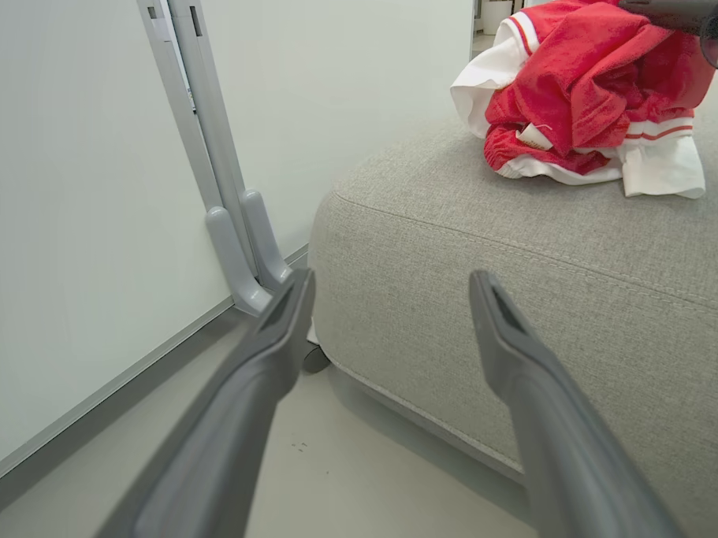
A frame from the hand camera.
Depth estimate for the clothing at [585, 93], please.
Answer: I'd say 24.9 centimeters.
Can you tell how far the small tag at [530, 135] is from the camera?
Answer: 29.1 centimeters.
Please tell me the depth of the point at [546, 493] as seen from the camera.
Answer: 6.1 centimeters, roughly.
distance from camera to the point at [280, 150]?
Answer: Depth: 67.7 centimeters.
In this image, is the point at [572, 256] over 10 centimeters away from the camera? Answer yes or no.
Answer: Yes.
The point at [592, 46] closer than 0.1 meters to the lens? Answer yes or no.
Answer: No.
